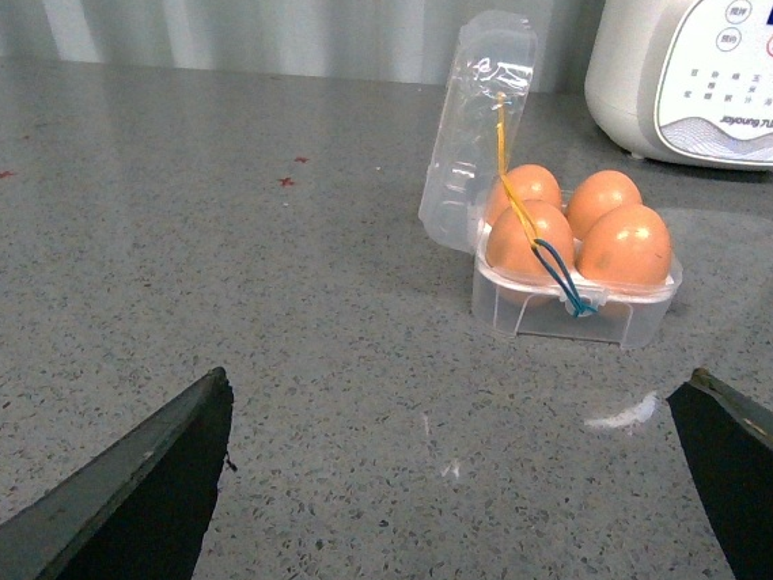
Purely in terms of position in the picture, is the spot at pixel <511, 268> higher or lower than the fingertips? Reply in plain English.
The spot at pixel <511, 268> is higher in the picture.

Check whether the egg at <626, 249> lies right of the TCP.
yes

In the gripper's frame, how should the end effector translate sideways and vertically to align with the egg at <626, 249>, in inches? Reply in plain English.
To center the egg at <626, 249> on the tool axis, the gripper moves 3.6 inches right and 1.7 inches down.

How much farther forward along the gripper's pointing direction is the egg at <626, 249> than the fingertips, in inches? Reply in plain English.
The approach depth from the fingertips to the egg at <626, 249> is about 5.6 inches.

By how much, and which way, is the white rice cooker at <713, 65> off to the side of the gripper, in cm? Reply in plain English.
To be in line with the white rice cooker at <713, 65>, the fingertips should slide 22.8 centimeters right.

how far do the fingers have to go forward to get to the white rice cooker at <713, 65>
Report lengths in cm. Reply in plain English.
The forward distance from the fingertips along the gripper's axis to the white rice cooker at <713, 65> is 35.8 centimeters.

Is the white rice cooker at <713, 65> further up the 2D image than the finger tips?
Yes.

